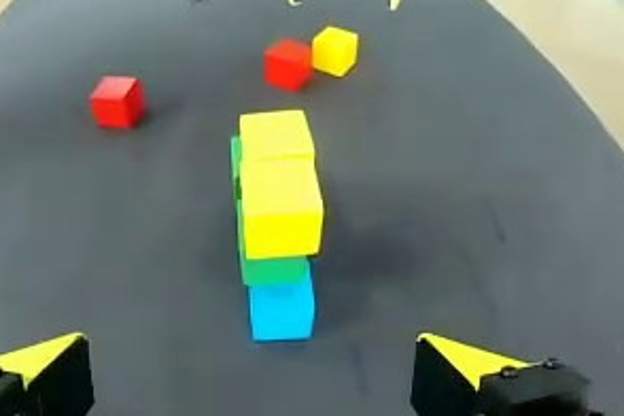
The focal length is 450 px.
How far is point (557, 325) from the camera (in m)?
0.213
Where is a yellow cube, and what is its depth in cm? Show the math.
Pixel: (281, 189)
Opposite edges: (282, 160), (282, 257)
Size in pixels = 257 − 160 = 97 px
Actual size ≈ 3.9 cm
Depth = focal length × actual size ÷ size in pixels = 450 × 3.9 ÷ 97 = 18.1 cm
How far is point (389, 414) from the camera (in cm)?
19.0
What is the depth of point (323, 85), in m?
0.373
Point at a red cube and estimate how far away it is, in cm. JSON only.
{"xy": [119, 98], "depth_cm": 32.2}
